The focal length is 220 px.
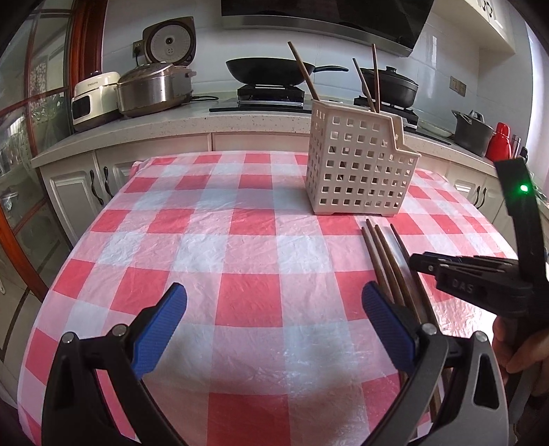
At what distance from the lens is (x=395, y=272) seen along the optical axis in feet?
0.687

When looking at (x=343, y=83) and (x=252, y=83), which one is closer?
(x=252, y=83)

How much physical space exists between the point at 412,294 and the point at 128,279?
0.304 meters

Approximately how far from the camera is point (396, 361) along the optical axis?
2.60 inches

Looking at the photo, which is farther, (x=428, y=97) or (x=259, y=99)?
(x=428, y=97)

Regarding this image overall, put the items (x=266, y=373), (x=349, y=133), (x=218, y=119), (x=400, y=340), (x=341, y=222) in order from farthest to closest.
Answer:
1. (x=218, y=119)
2. (x=341, y=222)
3. (x=349, y=133)
4. (x=266, y=373)
5. (x=400, y=340)

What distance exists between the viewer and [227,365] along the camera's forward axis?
133 mm

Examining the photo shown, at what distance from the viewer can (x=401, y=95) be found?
57.5 centimetres

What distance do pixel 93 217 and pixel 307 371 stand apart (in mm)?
830

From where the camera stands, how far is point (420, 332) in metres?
0.063

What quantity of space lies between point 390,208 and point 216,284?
26.2 centimetres

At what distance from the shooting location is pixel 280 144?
0.493 m

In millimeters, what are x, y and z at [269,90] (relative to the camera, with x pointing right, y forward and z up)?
(-14, 597, 424)

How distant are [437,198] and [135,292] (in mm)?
556

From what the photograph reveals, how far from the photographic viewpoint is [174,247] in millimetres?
230

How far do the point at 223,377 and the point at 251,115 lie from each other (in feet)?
1.532

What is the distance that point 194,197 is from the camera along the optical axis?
0.320 m

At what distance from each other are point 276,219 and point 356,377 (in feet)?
0.681

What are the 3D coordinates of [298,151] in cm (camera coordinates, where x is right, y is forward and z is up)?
(6.0, 50.8, 17.4)

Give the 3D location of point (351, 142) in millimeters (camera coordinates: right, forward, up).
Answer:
(91, 230, 95)

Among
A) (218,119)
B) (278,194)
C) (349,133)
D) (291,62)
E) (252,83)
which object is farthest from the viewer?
(252,83)

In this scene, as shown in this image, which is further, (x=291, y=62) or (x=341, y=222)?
(x=291, y=62)

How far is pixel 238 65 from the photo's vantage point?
1.761ft
